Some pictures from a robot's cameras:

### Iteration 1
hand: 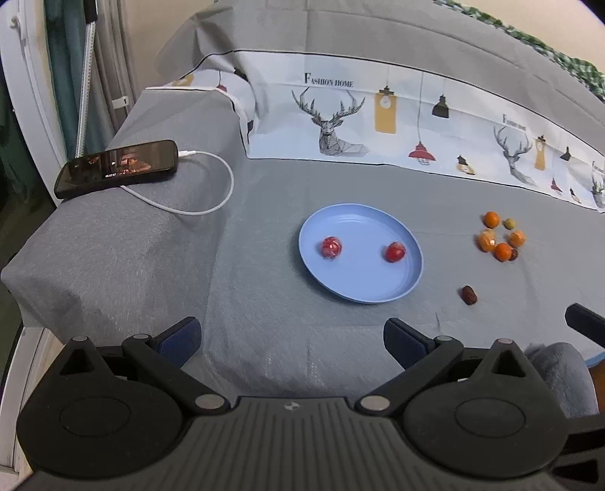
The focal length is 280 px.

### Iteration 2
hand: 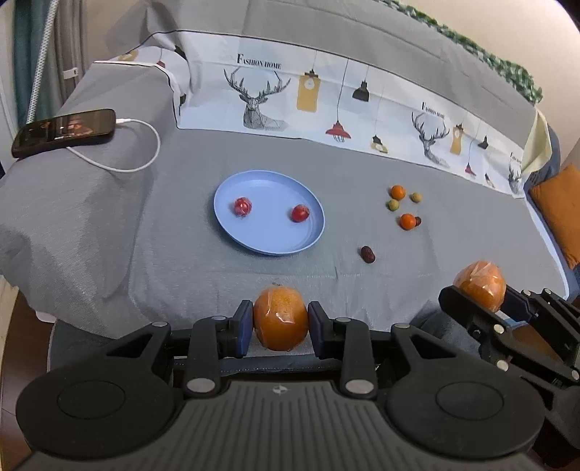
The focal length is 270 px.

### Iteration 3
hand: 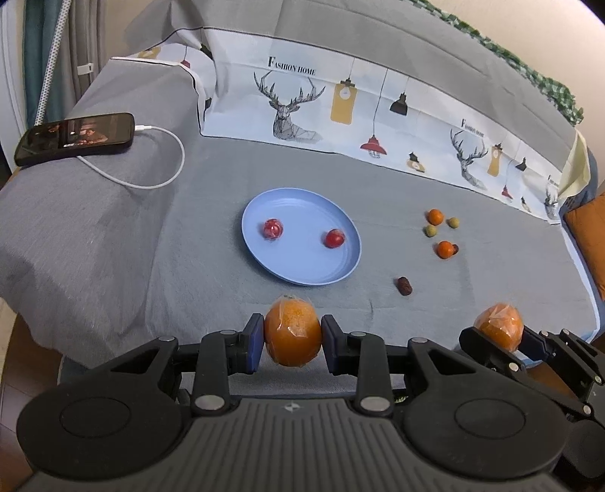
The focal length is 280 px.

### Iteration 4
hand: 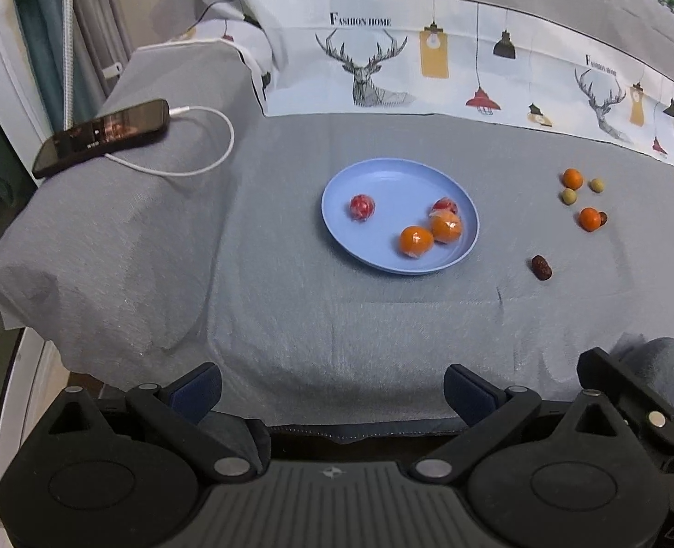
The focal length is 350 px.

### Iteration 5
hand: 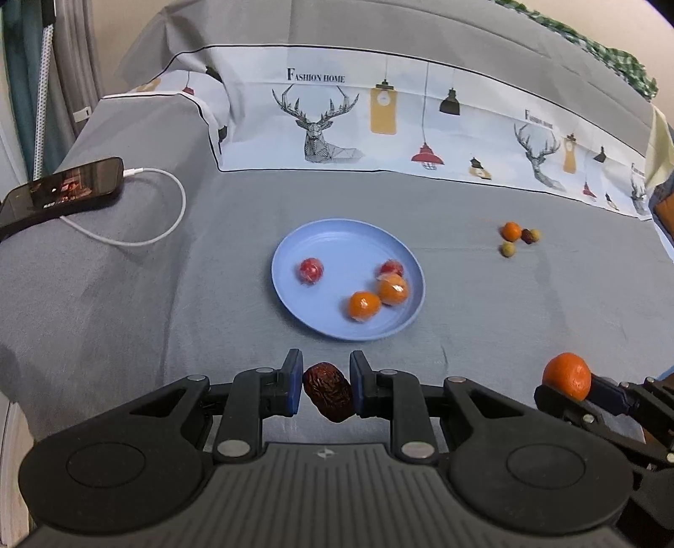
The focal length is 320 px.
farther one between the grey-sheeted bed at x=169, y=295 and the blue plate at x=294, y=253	the blue plate
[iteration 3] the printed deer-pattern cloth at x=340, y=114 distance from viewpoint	0.671 meters
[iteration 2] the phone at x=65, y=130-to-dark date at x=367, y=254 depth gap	0.212 meters
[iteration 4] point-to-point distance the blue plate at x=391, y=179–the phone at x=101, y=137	0.370 meters
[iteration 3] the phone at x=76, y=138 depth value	0.234 meters
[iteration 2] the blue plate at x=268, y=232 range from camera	0.451 meters
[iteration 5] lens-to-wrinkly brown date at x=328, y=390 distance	0.124 meters
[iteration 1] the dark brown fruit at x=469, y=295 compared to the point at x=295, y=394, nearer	the point at x=295, y=394
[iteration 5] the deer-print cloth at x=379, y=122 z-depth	0.621 meters
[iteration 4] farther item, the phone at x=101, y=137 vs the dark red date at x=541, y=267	the dark red date
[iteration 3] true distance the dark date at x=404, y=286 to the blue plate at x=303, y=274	0.171 meters
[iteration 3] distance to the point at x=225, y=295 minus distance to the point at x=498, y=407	0.319 meters
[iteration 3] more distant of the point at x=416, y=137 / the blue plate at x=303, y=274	the point at x=416, y=137
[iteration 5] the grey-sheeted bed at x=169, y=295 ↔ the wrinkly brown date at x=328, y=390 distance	0.278 meters
